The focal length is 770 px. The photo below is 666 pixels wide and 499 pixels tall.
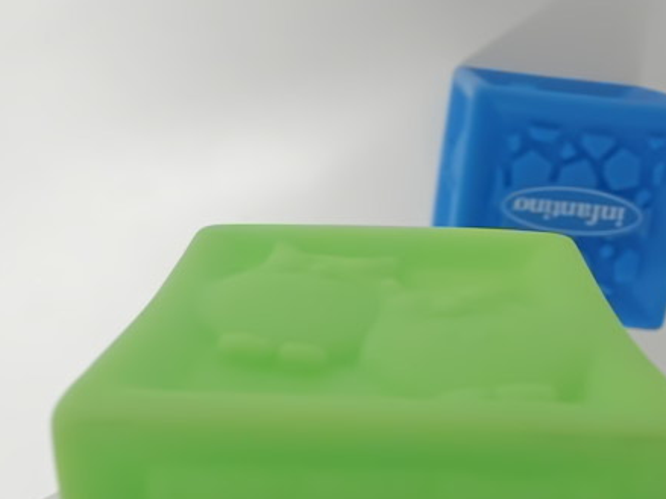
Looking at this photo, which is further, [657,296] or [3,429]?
[3,429]

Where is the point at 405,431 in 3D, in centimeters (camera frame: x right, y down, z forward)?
(0.7, 1.7, 7.0)

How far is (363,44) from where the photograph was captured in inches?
8.45

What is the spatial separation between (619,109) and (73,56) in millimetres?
149

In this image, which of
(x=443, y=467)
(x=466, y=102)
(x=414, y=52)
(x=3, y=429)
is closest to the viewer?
(x=443, y=467)

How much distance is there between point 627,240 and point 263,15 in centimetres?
11.5

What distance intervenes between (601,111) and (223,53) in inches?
4.20

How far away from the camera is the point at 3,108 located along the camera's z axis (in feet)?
0.75

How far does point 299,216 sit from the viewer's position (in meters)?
0.23

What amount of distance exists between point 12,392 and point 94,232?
0.06m

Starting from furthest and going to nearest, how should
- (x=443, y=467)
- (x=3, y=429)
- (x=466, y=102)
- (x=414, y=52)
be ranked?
(x=3, y=429)
(x=414, y=52)
(x=466, y=102)
(x=443, y=467)

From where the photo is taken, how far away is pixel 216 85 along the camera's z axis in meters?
0.22

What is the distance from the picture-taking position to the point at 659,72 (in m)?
0.21

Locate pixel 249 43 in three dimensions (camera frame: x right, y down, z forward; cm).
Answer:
(-2.3, -5.8, 21.7)

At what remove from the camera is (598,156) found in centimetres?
17.0

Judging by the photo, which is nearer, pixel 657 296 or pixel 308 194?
pixel 657 296

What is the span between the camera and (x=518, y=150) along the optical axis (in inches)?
6.69

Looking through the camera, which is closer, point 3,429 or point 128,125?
point 128,125

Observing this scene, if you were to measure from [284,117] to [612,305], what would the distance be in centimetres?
10.5

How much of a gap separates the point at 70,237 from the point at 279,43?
86 mm

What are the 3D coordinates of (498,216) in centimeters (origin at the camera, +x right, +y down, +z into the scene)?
(3.8, -0.8, 17.4)

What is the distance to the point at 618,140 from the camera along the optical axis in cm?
16.8

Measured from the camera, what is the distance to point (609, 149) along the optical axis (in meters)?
0.17
